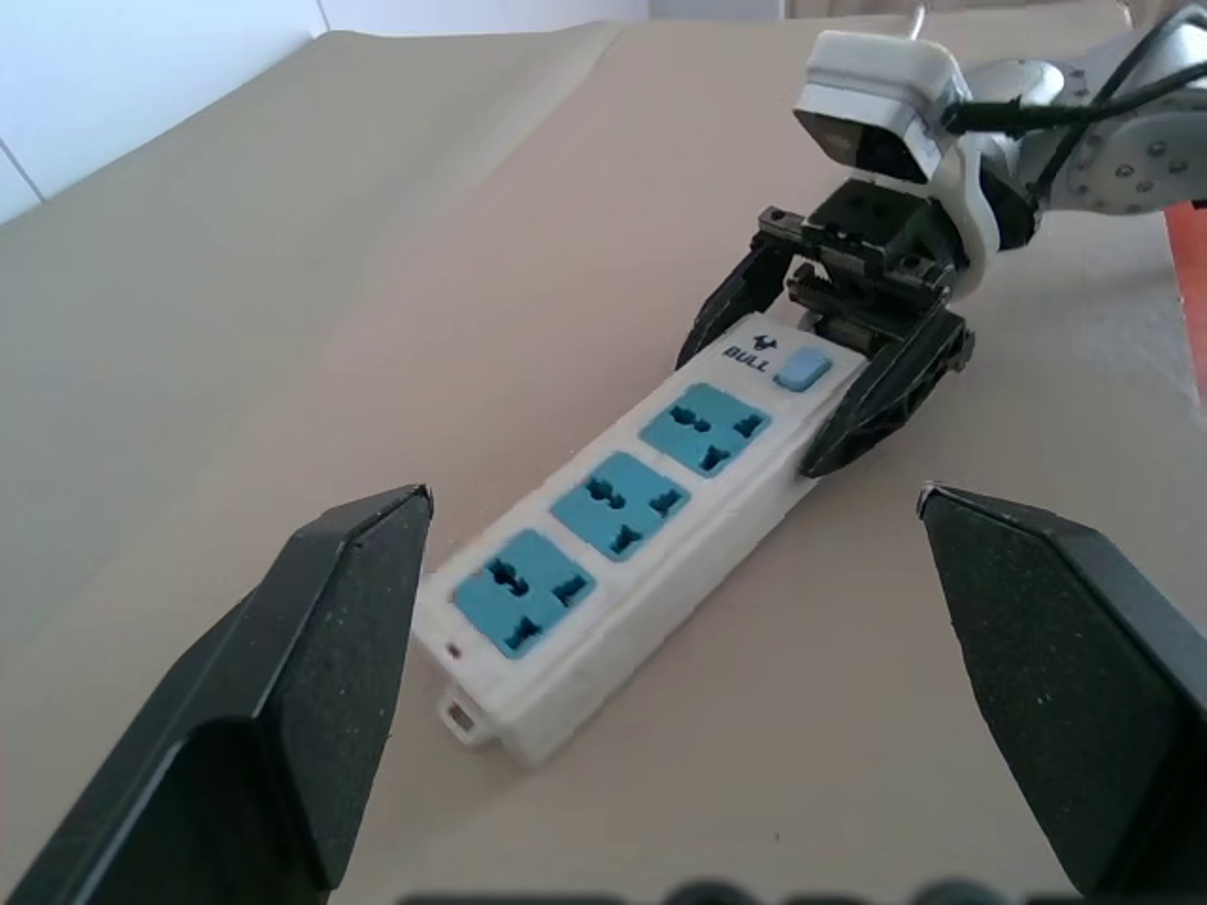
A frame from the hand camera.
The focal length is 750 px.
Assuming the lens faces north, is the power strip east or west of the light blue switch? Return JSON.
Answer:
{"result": "west"}
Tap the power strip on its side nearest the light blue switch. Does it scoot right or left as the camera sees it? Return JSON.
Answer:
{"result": "left"}
